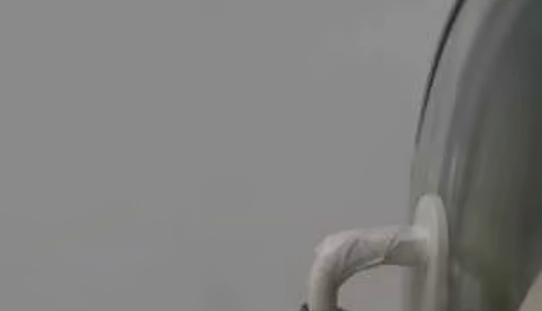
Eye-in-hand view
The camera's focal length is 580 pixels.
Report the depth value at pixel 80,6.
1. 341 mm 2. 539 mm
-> 2
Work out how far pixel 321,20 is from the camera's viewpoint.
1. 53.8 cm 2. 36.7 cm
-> 1
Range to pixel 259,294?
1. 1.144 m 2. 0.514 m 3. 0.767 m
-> 2
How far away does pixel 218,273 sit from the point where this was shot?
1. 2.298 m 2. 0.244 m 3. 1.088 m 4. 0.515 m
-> 4
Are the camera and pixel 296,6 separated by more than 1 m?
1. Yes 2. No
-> 2
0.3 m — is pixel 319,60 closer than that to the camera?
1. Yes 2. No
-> 2
